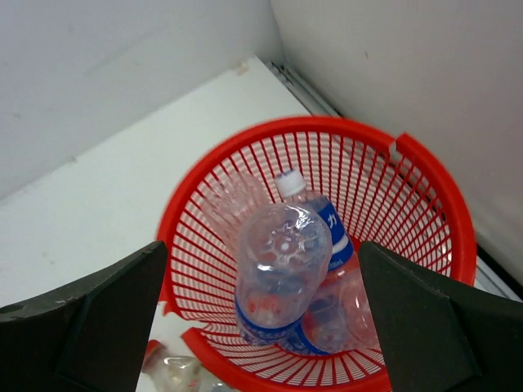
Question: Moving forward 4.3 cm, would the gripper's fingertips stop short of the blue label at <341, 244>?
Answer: Yes.

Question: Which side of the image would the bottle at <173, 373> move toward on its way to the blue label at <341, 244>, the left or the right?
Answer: Right.

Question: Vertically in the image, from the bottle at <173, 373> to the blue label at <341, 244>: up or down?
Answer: Up.

